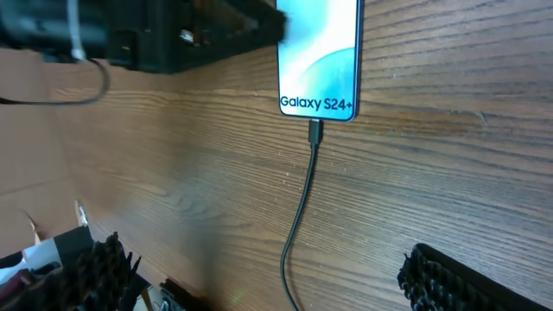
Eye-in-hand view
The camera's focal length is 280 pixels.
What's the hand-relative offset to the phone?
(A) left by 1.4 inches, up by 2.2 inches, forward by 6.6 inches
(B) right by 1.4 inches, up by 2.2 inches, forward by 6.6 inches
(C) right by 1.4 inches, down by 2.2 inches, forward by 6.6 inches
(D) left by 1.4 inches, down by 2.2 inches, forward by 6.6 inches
B

